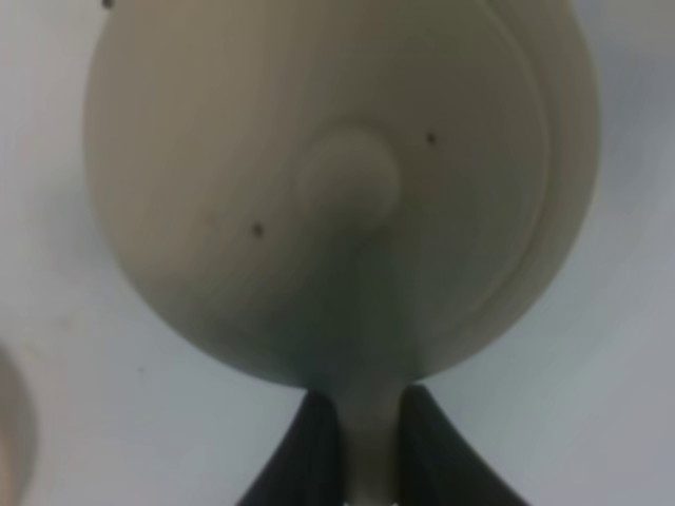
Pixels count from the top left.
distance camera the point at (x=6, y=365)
6.5in

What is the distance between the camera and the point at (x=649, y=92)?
7.6in

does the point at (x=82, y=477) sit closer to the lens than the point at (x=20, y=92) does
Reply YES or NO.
NO

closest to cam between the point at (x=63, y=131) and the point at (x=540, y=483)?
the point at (x=63, y=131)

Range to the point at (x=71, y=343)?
6.8in

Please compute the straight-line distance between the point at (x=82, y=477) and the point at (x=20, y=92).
4.3in

